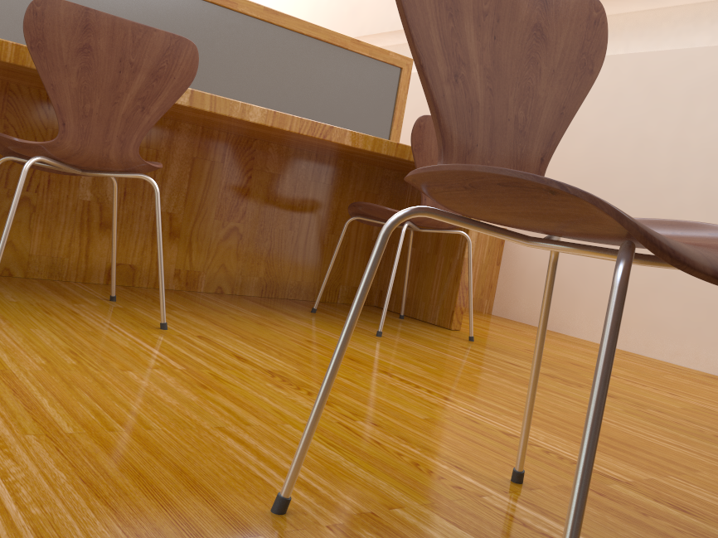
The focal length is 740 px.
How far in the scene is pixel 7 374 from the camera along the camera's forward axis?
116 centimetres

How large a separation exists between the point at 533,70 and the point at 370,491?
0.57 metres

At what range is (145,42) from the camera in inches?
63.8

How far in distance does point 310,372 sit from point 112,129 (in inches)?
27.7

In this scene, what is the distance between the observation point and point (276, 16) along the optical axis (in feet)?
8.50

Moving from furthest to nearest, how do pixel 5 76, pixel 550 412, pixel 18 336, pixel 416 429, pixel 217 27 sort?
pixel 217 27, pixel 5 76, pixel 550 412, pixel 18 336, pixel 416 429

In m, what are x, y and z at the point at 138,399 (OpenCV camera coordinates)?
(-0.35, 0.21, 1.15)

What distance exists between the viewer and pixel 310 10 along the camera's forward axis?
16.5 ft

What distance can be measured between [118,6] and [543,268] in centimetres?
206

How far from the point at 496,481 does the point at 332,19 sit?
4243 millimetres

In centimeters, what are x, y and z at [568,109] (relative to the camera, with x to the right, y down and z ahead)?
(27, -21, 97)

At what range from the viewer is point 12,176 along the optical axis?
2.11m

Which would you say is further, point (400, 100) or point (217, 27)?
point (400, 100)

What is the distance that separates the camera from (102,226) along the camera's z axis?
230 cm

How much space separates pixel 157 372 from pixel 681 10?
2828 millimetres

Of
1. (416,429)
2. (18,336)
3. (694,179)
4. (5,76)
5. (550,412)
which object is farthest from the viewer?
(694,179)

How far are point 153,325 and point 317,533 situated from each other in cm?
111

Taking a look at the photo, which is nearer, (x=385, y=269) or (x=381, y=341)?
(x=381, y=341)

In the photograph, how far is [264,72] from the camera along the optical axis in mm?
2610

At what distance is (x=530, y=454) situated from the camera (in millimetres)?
1231

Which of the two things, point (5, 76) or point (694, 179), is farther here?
point (694, 179)

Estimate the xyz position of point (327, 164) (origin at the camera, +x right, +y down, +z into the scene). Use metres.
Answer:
(-0.12, -0.40, 2.78)

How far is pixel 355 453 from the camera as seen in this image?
1.07m
